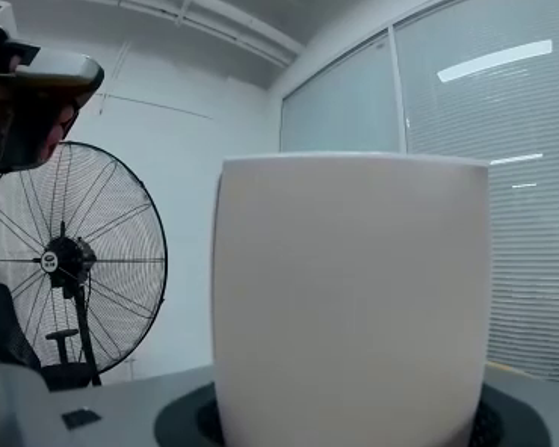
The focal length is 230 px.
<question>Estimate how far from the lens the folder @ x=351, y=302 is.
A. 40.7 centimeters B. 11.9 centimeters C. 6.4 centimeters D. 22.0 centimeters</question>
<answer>C</answer>
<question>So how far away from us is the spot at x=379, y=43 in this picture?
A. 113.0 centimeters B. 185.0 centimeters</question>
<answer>A</answer>
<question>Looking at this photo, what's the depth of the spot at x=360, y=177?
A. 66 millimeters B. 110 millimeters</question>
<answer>A</answer>
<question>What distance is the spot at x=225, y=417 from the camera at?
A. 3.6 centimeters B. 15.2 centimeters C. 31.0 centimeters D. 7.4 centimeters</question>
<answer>D</answer>
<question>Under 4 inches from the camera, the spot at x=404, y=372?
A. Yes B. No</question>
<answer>A</answer>
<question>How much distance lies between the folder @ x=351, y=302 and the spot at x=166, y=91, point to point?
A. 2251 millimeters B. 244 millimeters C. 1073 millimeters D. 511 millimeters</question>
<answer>A</answer>
